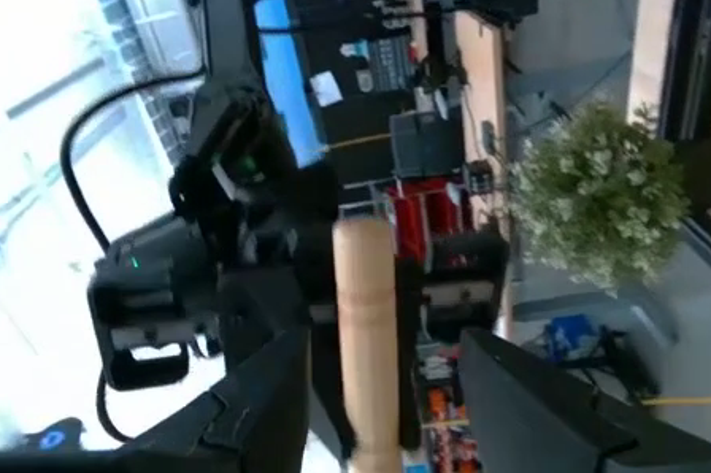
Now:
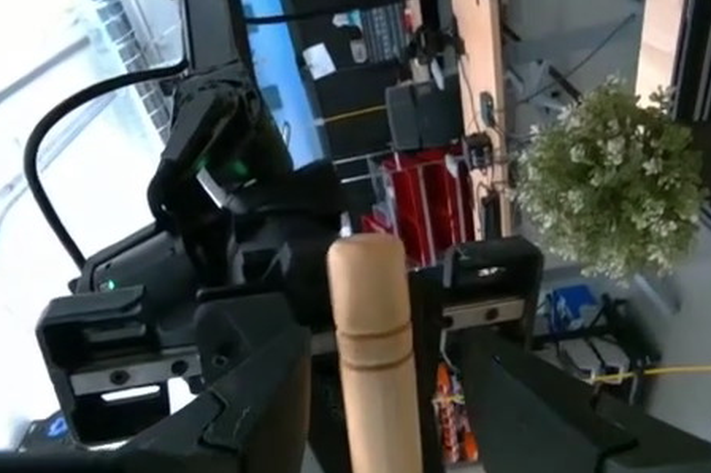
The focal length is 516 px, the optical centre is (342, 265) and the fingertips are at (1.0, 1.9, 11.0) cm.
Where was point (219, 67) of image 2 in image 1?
[235, 75]
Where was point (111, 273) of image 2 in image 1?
[135, 254]
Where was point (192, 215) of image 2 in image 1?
[207, 205]
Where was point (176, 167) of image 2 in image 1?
[196, 161]
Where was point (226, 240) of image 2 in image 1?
[237, 228]
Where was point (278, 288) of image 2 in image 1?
[287, 264]
